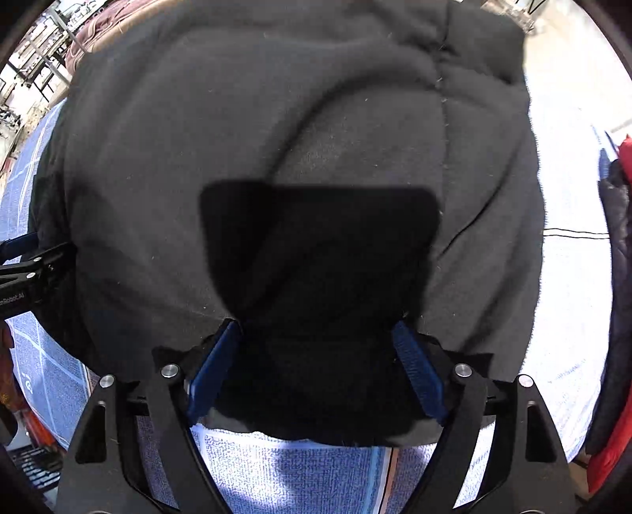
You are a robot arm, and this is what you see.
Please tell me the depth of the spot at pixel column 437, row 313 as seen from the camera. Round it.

12 cm

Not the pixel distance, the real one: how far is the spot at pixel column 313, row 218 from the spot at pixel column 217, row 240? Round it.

5 cm

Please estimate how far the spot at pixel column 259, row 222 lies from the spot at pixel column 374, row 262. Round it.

6 cm

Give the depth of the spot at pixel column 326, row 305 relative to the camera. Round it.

11 cm

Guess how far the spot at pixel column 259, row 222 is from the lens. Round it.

11 cm

